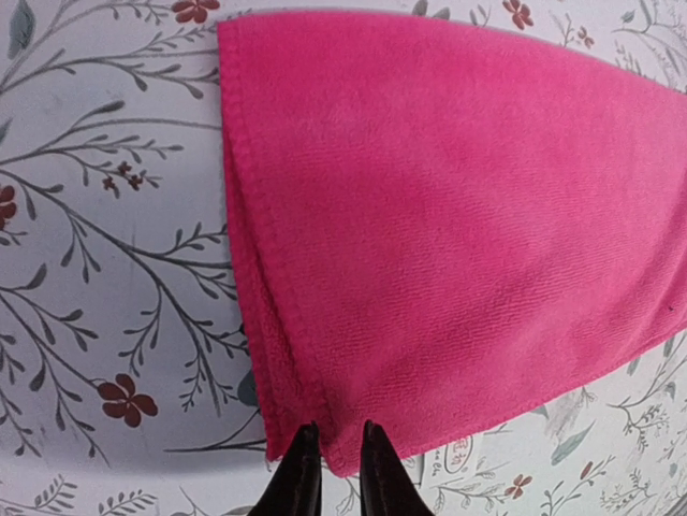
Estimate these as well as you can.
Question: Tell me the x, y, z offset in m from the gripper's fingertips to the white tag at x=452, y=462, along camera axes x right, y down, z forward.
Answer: (0.043, 0.029, 0.027)

